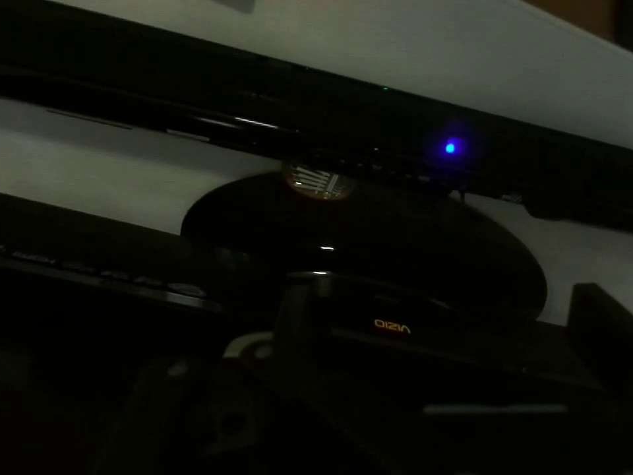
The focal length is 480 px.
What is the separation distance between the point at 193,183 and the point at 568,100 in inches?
14.09

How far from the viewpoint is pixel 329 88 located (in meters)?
0.379

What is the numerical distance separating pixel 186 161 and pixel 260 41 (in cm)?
13.3

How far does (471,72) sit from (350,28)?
0.366 feet

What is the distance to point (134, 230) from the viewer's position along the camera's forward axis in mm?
449

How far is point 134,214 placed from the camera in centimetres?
50.2

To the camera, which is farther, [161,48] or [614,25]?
[614,25]

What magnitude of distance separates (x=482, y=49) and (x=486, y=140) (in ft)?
0.264

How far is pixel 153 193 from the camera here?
487mm

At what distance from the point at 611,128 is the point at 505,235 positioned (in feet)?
0.467

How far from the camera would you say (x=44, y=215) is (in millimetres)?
430

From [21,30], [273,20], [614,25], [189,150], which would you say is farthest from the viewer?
[614,25]

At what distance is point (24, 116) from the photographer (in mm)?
447

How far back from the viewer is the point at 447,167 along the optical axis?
37.2 centimetres

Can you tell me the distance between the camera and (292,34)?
1.314 feet

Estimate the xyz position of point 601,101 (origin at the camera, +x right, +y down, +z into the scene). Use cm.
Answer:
(25.9, -12.4, 42.2)

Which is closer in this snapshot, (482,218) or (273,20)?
(273,20)

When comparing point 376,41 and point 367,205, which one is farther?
point 367,205

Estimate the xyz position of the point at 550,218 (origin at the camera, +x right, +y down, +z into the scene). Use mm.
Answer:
(202, -16, 404)

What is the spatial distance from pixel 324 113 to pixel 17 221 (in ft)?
0.868

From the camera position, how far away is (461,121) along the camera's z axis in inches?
15.47

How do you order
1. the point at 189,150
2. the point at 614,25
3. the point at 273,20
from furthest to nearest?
the point at 614,25 > the point at 189,150 > the point at 273,20

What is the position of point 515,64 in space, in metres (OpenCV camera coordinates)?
(0.172, -0.150, 0.408)
